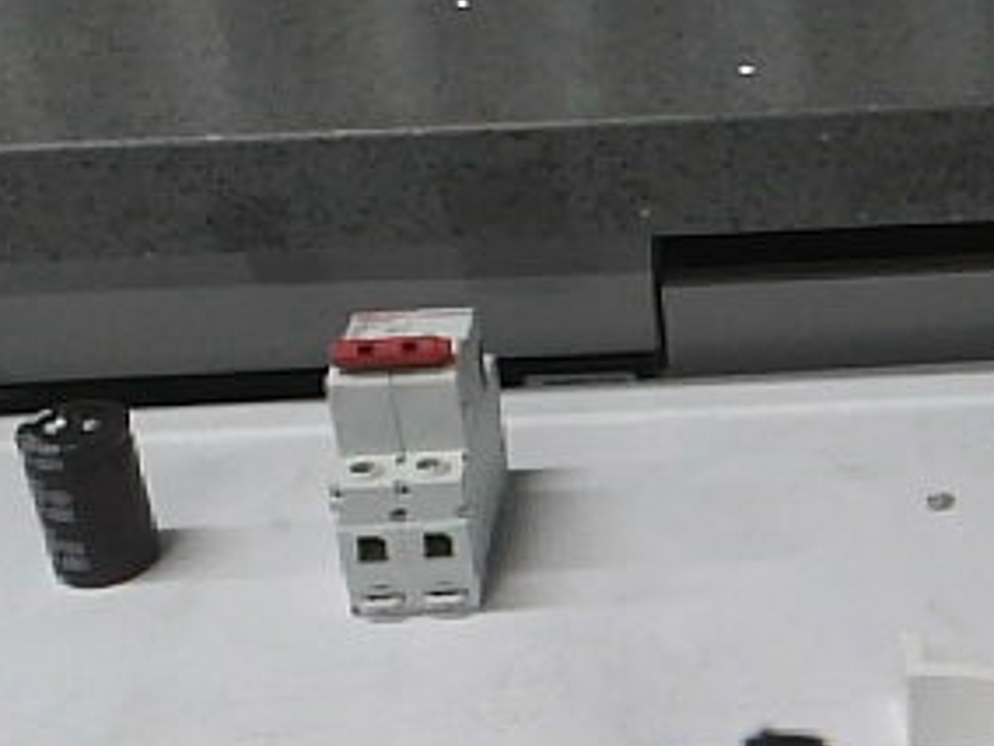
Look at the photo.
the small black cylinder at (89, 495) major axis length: 5.4cm
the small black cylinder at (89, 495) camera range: 48.1cm
